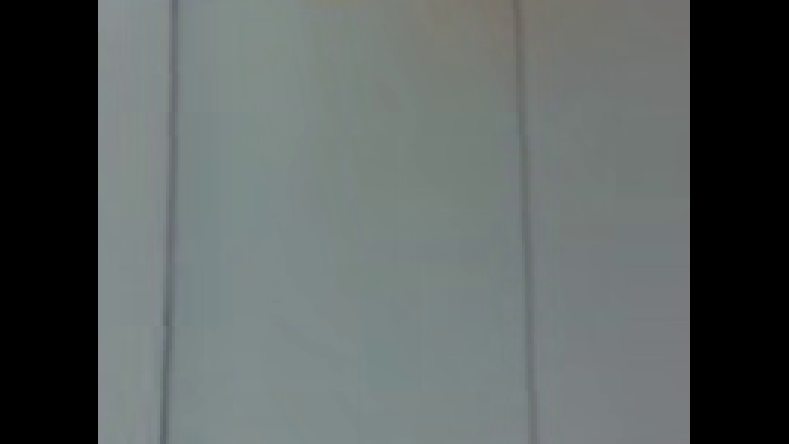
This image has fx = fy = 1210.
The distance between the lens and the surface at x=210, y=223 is 88 cm.
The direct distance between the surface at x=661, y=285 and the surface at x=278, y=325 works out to 34 cm.
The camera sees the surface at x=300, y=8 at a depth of 79 cm.
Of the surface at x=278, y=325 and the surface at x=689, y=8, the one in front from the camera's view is the surface at x=689, y=8.
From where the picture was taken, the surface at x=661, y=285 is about 51 cm away.
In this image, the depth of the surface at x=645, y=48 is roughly 52 cm.
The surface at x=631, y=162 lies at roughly 53 cm from the camera.
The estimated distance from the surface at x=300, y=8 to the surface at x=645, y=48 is 32 cm.
